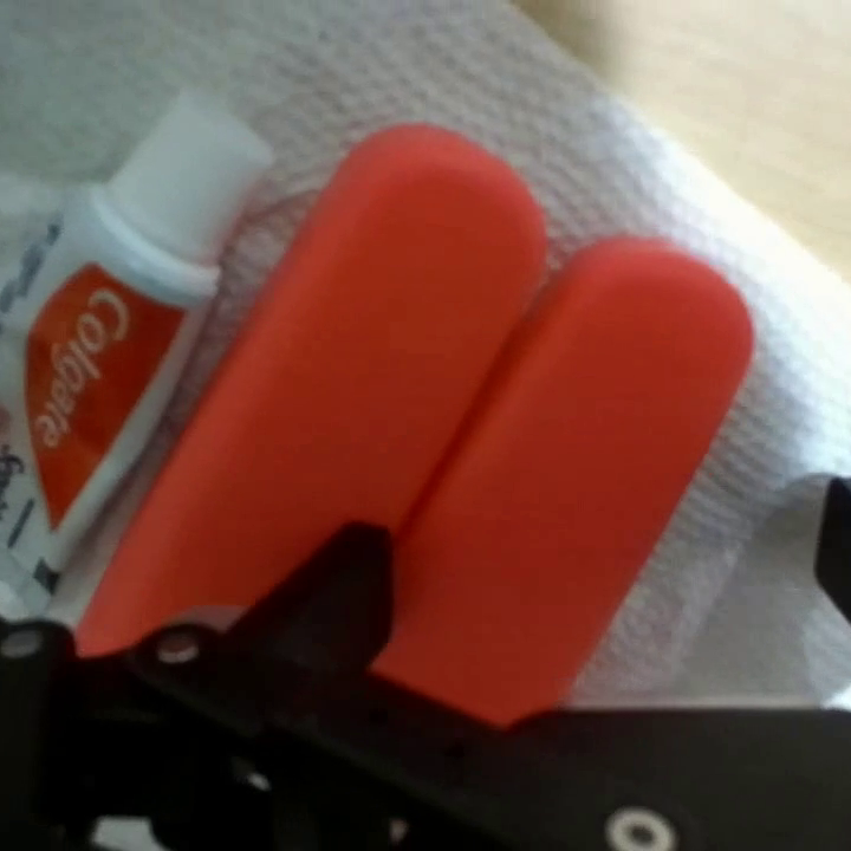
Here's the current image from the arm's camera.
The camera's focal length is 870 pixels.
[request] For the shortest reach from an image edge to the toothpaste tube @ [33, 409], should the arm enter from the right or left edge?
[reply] left
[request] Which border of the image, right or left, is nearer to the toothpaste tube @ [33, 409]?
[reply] left
